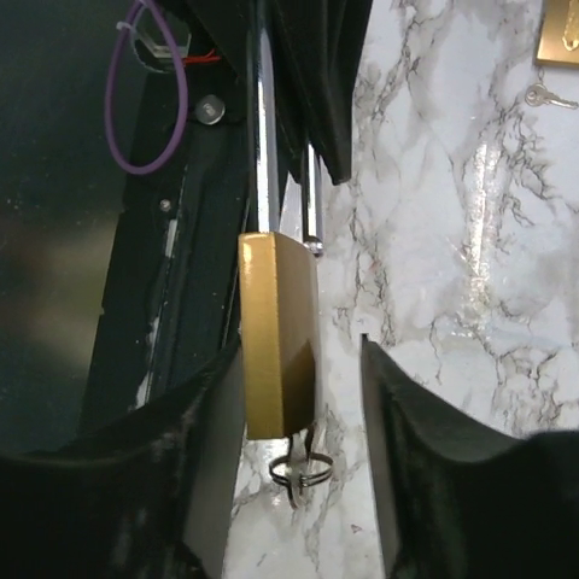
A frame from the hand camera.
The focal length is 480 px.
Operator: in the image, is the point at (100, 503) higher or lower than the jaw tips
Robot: The point at (100, 503) is lower in the image.
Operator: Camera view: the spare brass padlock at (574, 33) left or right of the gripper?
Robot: right
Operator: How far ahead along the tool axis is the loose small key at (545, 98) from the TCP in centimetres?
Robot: Around 30.5 centimeters to go.
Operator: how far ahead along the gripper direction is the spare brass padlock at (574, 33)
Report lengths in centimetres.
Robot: 33.3 centimeters forward.
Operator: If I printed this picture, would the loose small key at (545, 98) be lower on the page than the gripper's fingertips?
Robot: No.
